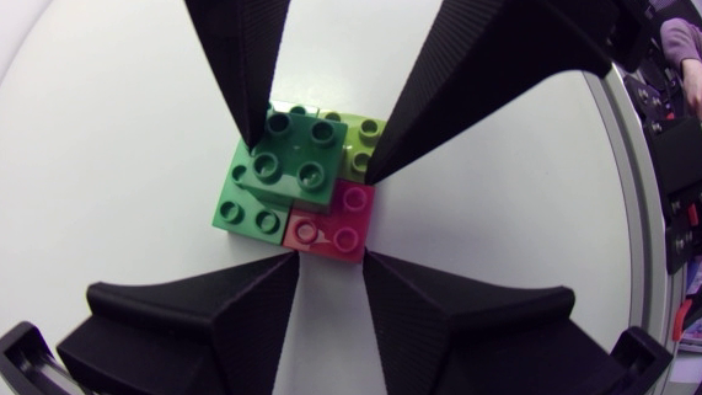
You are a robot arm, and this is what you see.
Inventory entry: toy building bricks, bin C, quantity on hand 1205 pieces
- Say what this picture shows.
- The picture shows black gripper fingers around a small stack of colourful toy bricks on a white surface.
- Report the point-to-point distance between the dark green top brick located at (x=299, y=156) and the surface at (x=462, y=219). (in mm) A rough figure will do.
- About 86 mm.
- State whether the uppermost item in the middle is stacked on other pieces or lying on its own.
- It is stacked on other pieces.
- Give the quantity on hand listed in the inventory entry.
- The quantity on hand is 1205 pieces.
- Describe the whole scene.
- A small cluster of studded toy bricks in green, yellow-green and pinkish red sits on a white surface, with a dark green brick on top. Black ridged gripper fingers reach in around it from above and below. At the right, beyond the edge of the surface, there are dark objects and part of a person's arm in a purple sleeve.
